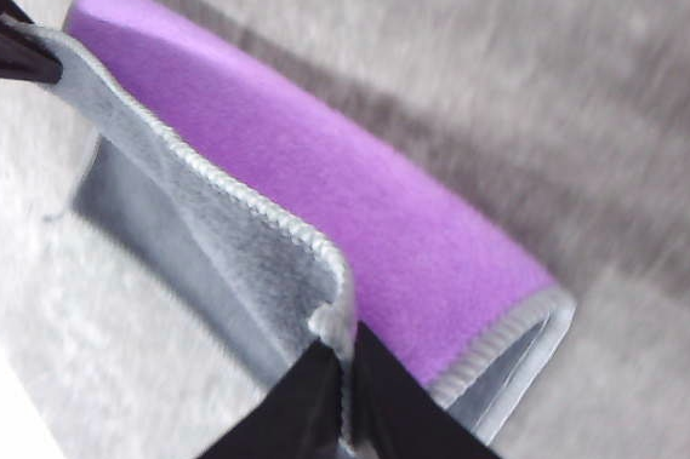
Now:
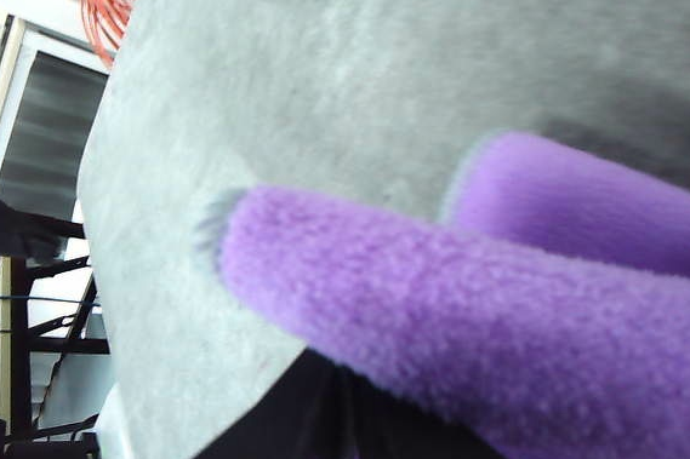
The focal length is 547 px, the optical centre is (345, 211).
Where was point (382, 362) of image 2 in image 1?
moved
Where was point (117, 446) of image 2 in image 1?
out of view
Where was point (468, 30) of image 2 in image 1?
out of view
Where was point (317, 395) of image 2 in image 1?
on the gripper
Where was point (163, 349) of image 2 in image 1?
out of view
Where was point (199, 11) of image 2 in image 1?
out of view
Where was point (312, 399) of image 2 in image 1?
on the gripper
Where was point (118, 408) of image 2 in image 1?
out of view
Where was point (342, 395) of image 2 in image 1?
on the gripper
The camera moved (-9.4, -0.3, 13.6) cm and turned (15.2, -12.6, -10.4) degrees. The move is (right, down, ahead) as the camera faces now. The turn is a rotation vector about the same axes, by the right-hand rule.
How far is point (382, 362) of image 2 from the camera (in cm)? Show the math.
Same point in image 1: it moved, so can't triangulate
Depth ≈ 8.2 cm
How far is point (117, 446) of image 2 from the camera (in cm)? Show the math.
Same point in image 1: out of view, so can't triangulate
Depth ≈ 39.5 cm
